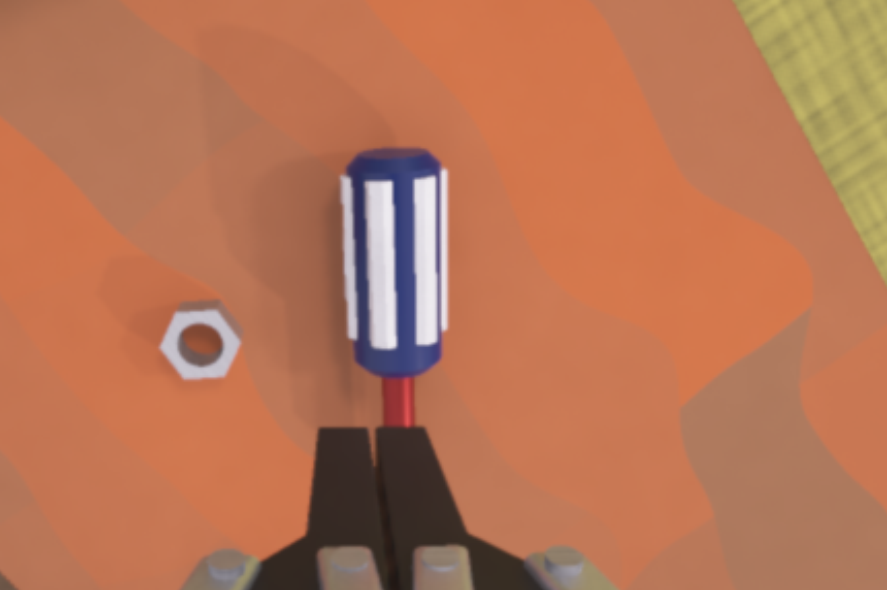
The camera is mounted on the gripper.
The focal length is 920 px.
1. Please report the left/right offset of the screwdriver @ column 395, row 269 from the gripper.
right: 11mm
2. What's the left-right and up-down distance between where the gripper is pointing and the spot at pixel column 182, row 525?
left: 49mm, down: 80mm
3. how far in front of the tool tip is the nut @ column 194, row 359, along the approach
around 101mm
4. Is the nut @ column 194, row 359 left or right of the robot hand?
left
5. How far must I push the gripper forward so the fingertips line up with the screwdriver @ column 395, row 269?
around 83mm
